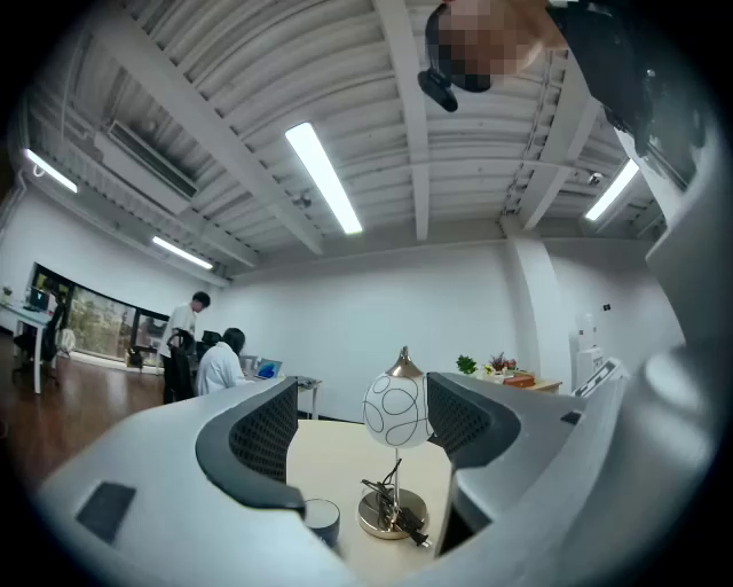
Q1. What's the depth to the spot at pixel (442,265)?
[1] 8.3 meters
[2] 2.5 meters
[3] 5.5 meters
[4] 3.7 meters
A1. 2

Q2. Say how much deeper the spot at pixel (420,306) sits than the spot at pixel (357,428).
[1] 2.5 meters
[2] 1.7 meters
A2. 2

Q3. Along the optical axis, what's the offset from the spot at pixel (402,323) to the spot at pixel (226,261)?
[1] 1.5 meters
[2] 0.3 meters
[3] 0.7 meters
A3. 1

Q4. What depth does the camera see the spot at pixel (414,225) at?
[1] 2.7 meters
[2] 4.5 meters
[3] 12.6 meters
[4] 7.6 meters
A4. 1

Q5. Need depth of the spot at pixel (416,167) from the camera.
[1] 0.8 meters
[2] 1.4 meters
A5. 2

